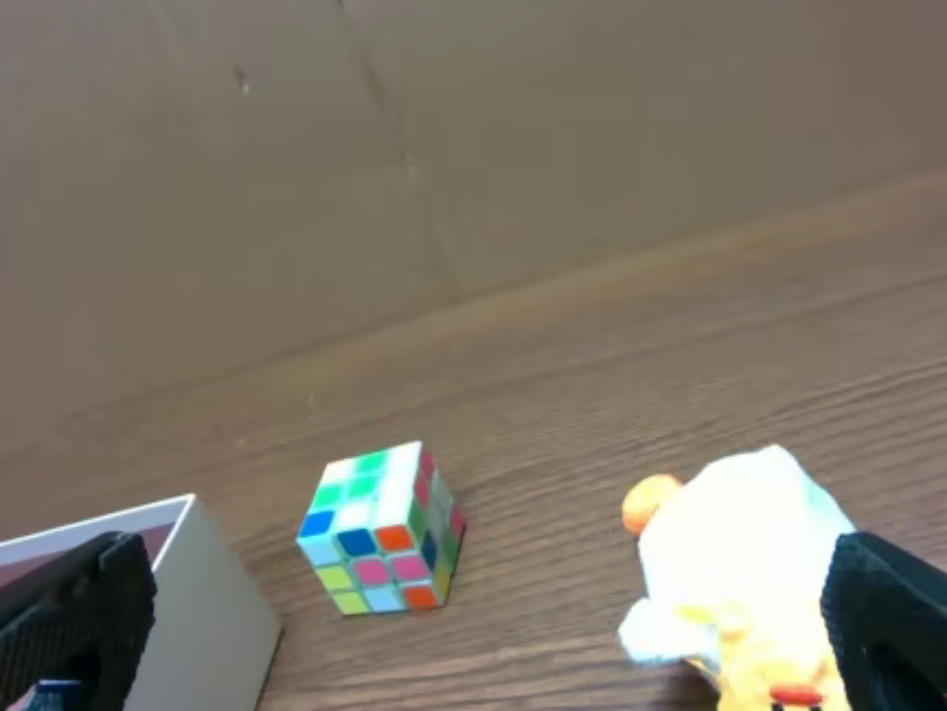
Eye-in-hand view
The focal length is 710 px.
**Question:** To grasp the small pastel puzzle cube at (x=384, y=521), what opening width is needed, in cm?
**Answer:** 8.3 cm

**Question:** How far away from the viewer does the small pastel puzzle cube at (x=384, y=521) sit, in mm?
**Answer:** 321 mm

